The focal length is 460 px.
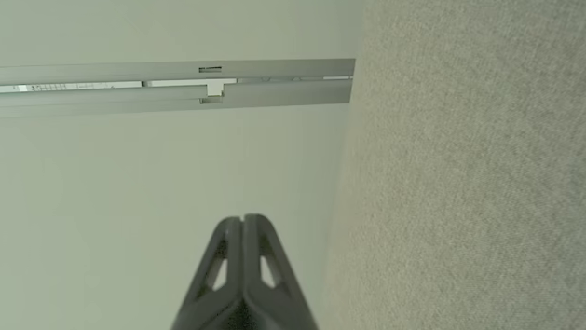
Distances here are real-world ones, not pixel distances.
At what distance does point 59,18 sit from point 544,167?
2.078 ft

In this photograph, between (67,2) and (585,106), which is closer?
(585,106)

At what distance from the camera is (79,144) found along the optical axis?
0.699 m

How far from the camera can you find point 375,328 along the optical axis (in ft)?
1.145

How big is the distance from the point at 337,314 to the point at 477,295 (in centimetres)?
26.4

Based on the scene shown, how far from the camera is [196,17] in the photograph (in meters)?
0.662

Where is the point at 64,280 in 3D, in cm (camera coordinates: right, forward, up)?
(-43.4, 81.7, -22.0)

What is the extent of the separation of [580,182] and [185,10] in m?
0.591

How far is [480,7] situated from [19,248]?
32.19 inches

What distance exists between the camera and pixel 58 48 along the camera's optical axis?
632mm

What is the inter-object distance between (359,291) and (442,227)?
0.519 feet

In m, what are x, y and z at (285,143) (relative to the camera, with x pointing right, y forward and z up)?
(-0.014, 0.783, 0.036)

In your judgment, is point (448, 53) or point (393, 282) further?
point (393, 282)

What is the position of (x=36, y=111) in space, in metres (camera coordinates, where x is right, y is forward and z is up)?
(-0.386, 0.654, 0.082)

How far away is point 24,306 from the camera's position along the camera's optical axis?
82.5cm

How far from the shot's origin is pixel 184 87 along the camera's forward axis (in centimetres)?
70.3

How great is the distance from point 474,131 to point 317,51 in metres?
0.532

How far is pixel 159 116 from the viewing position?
2.328 ft

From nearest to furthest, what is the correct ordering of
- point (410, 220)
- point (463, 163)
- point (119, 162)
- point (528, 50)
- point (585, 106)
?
1. point (585, 106)
2. point (528, 50)
3. point (463, 163)
4. point (410, 220)
5. point (119, 162)

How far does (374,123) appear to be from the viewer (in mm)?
356

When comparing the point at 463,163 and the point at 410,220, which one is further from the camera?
the point at 410,220

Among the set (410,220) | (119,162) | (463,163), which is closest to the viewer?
(463,163)

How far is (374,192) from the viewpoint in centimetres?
35.2
